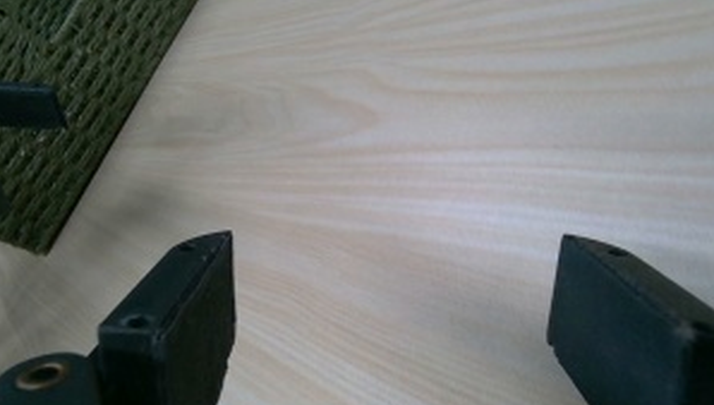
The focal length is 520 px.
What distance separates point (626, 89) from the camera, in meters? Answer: 0.151 metres.
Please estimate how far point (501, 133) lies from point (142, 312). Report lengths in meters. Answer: 0.134 metres.
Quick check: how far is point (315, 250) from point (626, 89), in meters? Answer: 0.118 metres.
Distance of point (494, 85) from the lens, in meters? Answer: 0.184 metres.
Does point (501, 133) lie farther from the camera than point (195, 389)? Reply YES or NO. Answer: YES.
